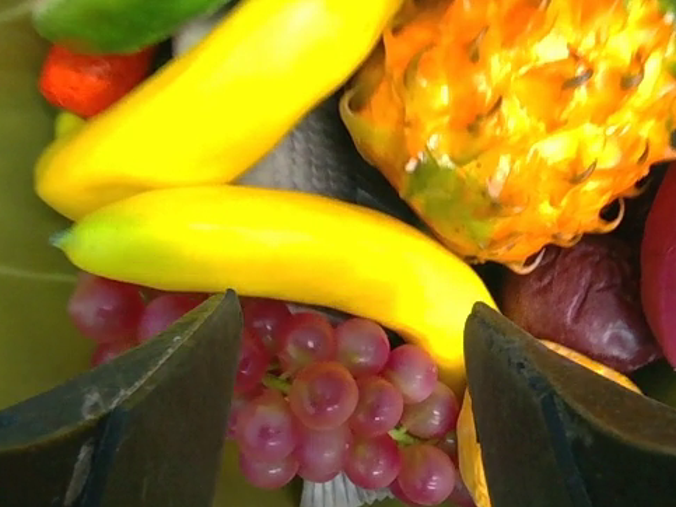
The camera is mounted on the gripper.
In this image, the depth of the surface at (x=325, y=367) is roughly 16.9 cm.
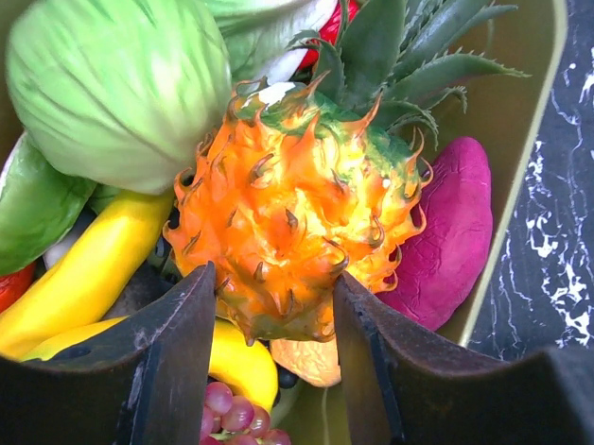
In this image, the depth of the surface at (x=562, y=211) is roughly 41.8 cm.
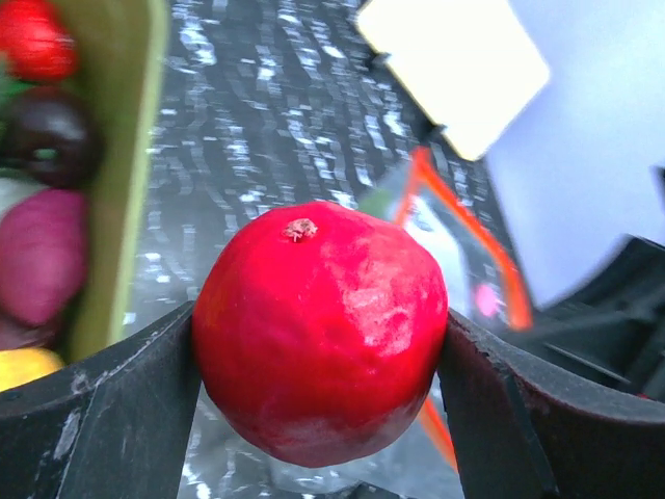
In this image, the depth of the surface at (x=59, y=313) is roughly 26.8 cm.
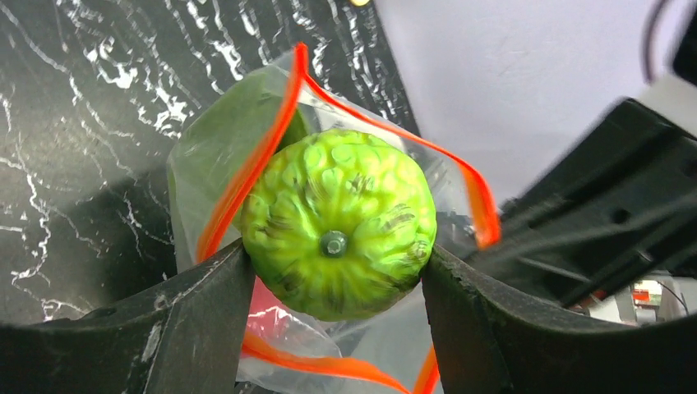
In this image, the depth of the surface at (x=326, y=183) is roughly 11.3 cm.
